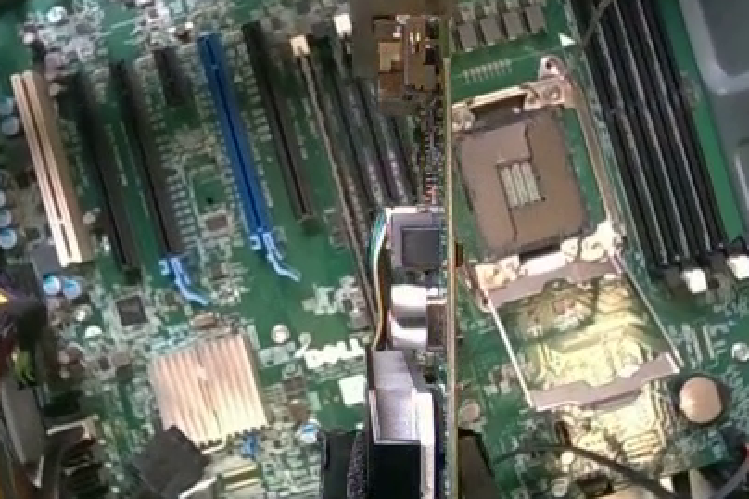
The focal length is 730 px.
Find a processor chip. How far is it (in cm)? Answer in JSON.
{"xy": [514, 158], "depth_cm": 32.3}
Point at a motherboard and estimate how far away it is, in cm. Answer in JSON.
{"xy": [195, 167], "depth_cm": 32.8}
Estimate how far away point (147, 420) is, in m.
0.325
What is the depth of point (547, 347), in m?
0.323
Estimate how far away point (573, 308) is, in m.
0.324
